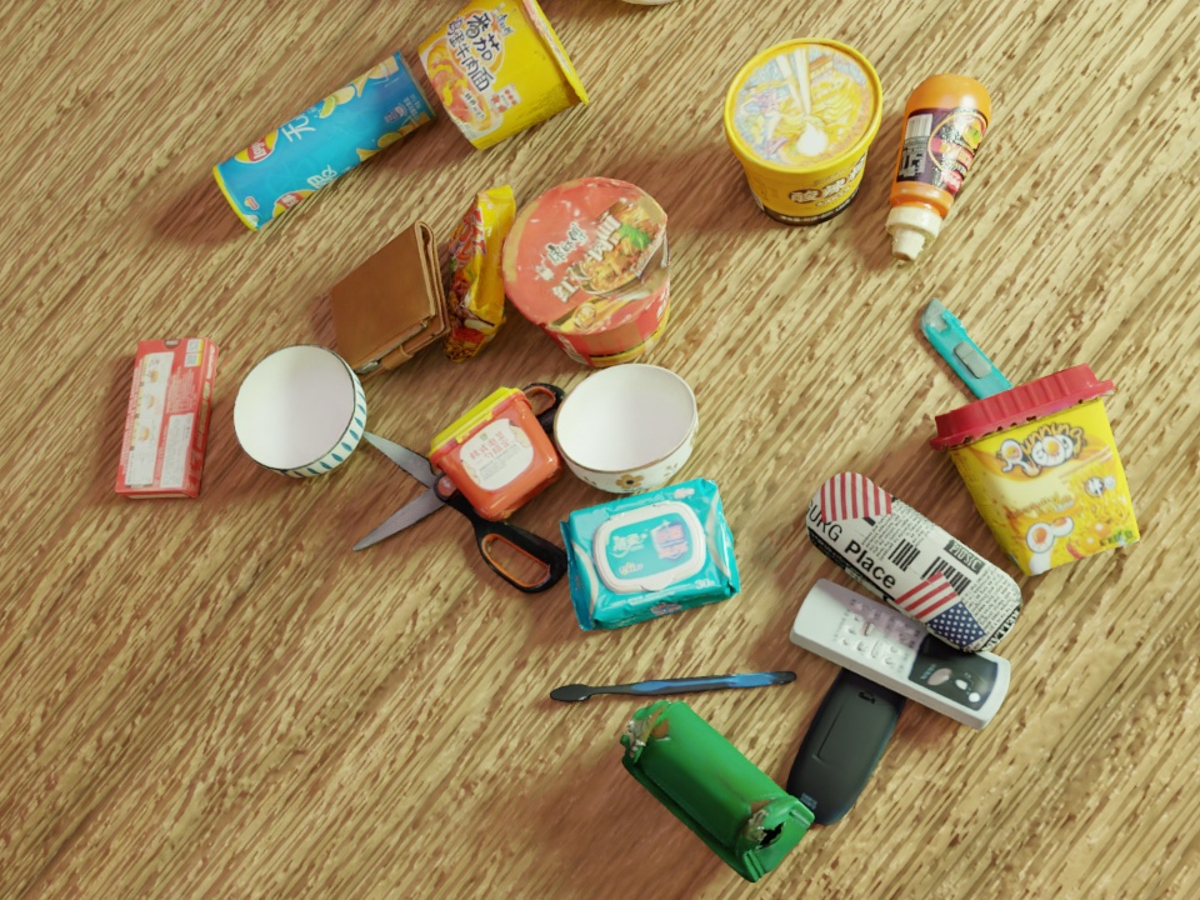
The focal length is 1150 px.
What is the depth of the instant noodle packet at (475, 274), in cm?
98.7
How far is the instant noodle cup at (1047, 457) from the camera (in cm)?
80.5
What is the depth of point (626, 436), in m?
0.884
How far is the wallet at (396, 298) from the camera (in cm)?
100.9
